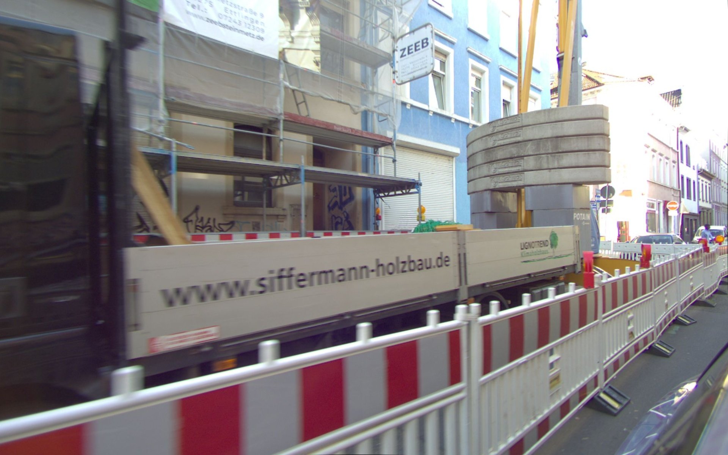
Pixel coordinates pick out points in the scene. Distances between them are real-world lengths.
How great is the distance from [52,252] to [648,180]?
112 feet

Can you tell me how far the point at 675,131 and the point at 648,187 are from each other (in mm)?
11223

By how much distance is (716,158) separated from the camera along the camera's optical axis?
165 ft

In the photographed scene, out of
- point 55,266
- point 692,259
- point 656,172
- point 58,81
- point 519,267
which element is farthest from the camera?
point 656,172

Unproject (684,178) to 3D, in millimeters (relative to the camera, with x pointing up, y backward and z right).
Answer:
(4067, -35988, 31071)

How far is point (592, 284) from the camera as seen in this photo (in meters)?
7.26

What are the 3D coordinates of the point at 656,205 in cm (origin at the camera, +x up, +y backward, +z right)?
(131, -2909, 2298)

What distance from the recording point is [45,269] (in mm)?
1716

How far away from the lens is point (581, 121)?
7.14 metres

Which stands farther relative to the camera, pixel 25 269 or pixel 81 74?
pixel 81 74

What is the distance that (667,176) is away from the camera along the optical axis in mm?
31687

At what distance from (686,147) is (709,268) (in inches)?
1573

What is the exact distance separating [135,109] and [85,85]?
12.2 inches

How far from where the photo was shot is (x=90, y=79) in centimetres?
192

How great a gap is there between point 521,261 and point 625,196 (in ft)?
95.0

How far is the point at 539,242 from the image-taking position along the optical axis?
4.57m

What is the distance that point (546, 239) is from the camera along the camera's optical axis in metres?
4.63

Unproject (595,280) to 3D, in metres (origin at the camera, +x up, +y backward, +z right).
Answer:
(-1.05, -7.18, 4.50)

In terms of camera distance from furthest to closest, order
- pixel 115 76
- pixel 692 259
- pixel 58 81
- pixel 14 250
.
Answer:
1. pixel 692 259
2. pixel 115 76
3. pixel 58 81
4. pixel 14 250

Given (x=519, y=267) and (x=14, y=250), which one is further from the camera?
(x=519, y=267)

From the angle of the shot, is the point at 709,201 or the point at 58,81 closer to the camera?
the point at 58,81

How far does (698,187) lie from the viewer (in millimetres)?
40515

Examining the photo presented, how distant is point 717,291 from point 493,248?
28.5 feet
